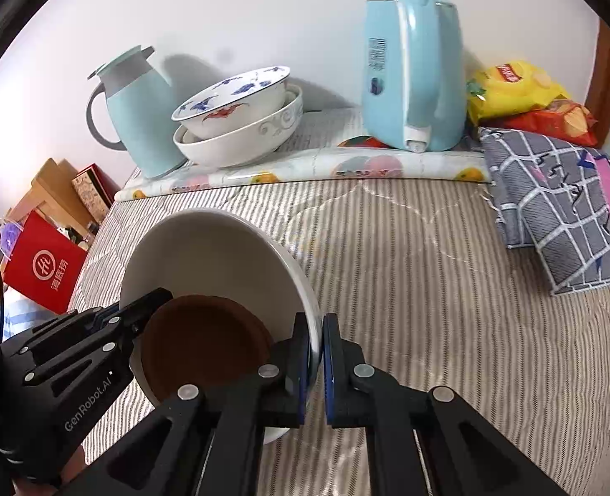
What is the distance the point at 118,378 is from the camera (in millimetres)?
80

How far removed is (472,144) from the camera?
276mm

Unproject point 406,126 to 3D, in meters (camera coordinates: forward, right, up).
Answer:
(0.257, 0.116, 0.142)

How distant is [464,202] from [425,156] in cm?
6.8

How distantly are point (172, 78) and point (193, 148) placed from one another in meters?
0.254

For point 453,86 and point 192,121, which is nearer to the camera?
point 453,86

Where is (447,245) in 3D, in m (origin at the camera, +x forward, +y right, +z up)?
(0.225, 0.139, 0.003)

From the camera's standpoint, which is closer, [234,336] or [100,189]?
[234,336]

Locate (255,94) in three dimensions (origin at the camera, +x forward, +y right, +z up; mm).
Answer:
(255, -59, 176)

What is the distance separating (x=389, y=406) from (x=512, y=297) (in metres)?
0.210

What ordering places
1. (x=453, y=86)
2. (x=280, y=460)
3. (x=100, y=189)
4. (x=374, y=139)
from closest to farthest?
(x=280, y=460), (x=453, y=86), (x=374, y=139), (x=100, y=189)

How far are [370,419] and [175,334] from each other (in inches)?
4.04

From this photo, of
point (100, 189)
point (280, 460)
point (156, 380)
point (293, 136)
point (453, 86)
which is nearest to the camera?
point (156, 380)

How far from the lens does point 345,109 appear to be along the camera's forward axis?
0.394 m

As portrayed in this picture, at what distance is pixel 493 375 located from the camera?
0.495 feet

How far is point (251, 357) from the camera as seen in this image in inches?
4.49

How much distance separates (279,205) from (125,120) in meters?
0.309

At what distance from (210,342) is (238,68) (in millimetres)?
442

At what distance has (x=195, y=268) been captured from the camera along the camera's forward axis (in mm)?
147

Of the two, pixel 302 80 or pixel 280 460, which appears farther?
pixel 302 80

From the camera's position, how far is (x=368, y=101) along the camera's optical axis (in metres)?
0.285

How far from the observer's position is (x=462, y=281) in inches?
7.97

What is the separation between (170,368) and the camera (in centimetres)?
10.7
